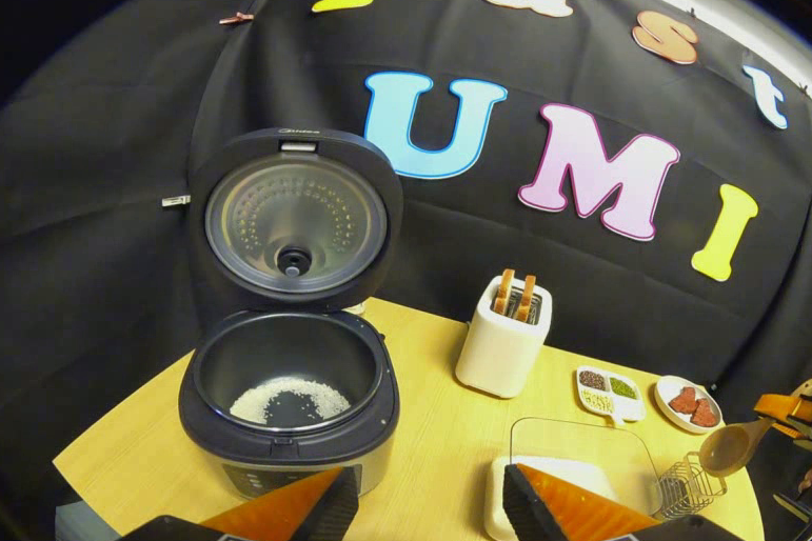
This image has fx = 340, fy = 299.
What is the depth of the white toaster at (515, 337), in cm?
54.7
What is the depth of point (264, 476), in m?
0.239
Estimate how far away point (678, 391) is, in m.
0.635
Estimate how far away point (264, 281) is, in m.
0.385
